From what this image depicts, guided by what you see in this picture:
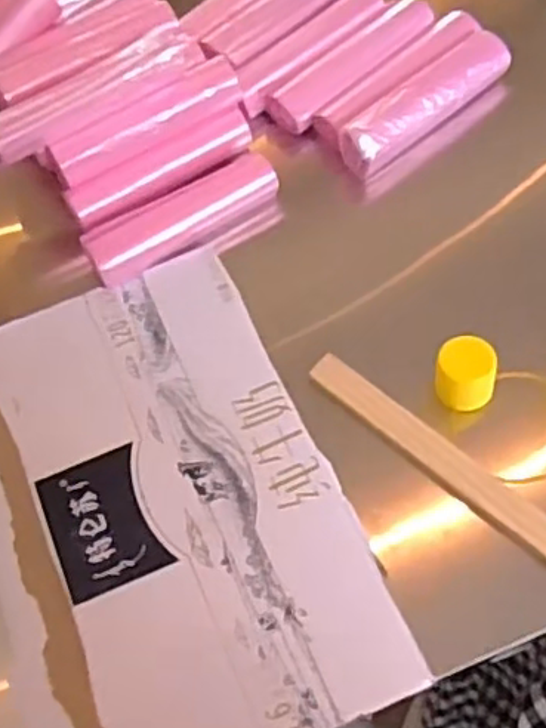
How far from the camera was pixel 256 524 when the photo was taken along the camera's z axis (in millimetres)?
429

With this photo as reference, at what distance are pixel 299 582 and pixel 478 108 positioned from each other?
33.3 cm

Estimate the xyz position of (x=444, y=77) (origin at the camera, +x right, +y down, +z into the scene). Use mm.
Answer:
(105, -176, 532)

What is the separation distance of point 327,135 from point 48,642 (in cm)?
34.0

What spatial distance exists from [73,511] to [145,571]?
0.170ft

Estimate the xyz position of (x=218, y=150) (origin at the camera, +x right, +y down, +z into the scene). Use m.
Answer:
(-0.035, -0.134, 0.536)

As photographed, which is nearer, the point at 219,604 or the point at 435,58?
the point at 219,604

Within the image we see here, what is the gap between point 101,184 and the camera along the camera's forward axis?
515 millimetres

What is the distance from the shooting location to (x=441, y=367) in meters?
0.441

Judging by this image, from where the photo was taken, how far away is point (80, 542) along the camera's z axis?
0.429 meters

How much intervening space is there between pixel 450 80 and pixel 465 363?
19.7 centimetres

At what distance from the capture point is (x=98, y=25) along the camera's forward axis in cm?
54.8

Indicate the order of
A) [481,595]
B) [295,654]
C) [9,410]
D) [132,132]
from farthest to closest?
1. [481,595]
2. [132,132]
3. [9,410]
4. [295,654]

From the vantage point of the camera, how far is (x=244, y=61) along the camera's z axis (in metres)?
0.561

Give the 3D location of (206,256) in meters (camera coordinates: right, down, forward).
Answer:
(-0.040, -0.064, 0.507)

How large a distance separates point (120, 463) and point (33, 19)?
11.90 inches

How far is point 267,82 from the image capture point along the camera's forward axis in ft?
1.816

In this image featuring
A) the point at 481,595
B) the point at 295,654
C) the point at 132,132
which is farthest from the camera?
the point at 481,595

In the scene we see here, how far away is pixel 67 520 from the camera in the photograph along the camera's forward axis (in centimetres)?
43.5

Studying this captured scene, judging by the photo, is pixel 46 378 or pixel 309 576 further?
pixel 46 378

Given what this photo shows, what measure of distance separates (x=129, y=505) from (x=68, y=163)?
0.209 meters

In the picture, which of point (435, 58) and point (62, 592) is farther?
point (435, 58)

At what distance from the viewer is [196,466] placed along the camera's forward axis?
1.466ft
